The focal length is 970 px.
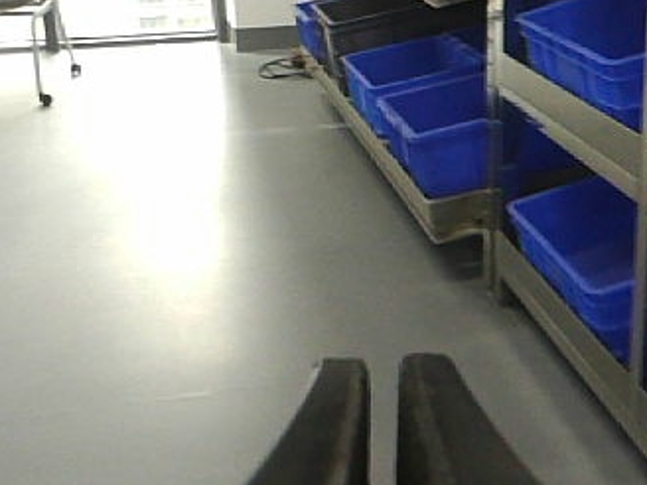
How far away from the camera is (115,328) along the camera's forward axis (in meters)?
2.23

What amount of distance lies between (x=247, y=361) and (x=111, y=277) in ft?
2.01

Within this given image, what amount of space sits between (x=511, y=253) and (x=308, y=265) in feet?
1.88

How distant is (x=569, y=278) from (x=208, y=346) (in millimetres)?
782

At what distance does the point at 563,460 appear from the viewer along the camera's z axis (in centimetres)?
165.1

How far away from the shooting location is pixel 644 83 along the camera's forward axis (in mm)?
1449

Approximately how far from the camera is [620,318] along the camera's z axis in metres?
1.62

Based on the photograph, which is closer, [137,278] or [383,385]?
[383,385]

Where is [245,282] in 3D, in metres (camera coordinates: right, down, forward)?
(-0.185, 0.096, 2.357)

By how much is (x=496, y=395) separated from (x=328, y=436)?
1.79m

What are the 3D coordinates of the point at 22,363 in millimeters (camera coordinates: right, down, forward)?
(-622, 250, 2099)

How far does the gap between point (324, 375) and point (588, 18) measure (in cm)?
178.5

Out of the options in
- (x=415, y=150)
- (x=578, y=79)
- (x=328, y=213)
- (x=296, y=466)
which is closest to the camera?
(x=296, y=466)

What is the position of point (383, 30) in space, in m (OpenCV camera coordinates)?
(0.187, -0.661, 3.007)

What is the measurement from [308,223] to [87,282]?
1.970ft

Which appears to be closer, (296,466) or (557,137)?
(296,466)

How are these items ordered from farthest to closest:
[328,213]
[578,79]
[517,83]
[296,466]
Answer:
[328,213]
[517,83]
[578,79]
[296,466]

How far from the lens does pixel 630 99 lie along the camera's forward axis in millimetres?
1468

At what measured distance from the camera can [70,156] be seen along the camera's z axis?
11.027ft

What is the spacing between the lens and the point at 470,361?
6.428 ft

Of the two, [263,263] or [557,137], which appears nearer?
[557,137]

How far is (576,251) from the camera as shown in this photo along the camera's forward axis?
6.335 ft

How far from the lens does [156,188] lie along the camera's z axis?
9.849 feet
